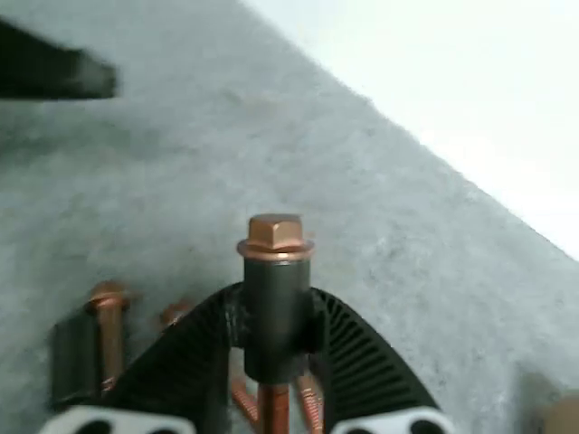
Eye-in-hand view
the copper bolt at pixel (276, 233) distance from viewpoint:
10.4 centimetres
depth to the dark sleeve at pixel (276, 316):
10.5 centimetres
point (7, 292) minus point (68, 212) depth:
-3.9 centimetres
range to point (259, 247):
10.7 centimetres
